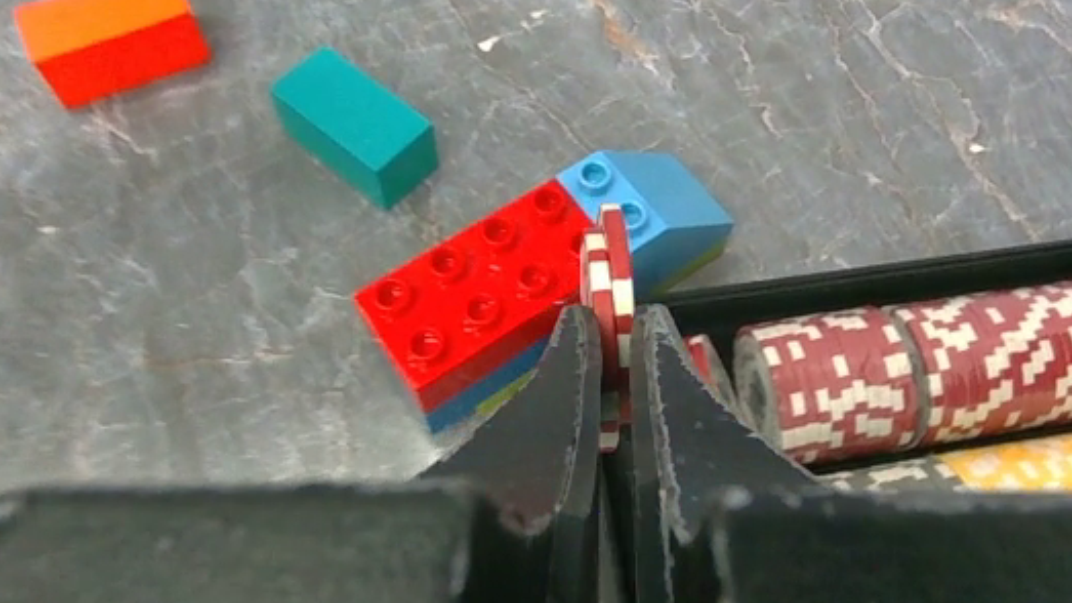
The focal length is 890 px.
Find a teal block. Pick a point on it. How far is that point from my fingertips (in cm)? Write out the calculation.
Where the fingertips would meet: at (622, 324), depth ≈ 14.9 cm
Teal block: at (359, 128), depth ≈ 27.9 cm
Forward = object depth − fingertip depth = 27.9 − 14.9 = 13.0 cm
Right of the fingertips ≈ -8.4 cm
Down from the fingertips ≈ -4.7 cm
Straight-line distance = √(forward² + right² + down²) = √(13.0² + (-8.4)² + (-4.7)²) = 16.2 cm
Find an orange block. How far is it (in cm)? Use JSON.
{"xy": [111, 35], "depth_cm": 28.8}
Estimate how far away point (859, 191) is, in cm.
31.5
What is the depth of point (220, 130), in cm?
30.3
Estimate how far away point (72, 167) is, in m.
0.290
